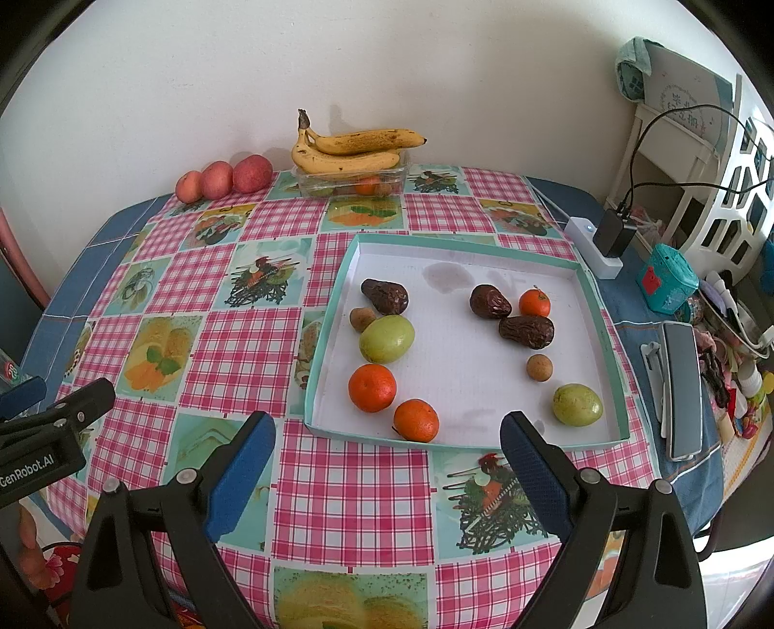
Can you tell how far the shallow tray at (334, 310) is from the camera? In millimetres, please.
Roughly 282 millimetres

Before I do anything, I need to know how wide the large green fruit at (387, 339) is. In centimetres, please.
Roughly 4.9 centimetres

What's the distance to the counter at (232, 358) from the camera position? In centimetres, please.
Roughly 27.5 centimetres

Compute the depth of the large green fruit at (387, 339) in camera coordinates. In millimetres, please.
Roughly 244 millimetres

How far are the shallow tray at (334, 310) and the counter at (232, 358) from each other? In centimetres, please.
Roughly 11.8 centimetres

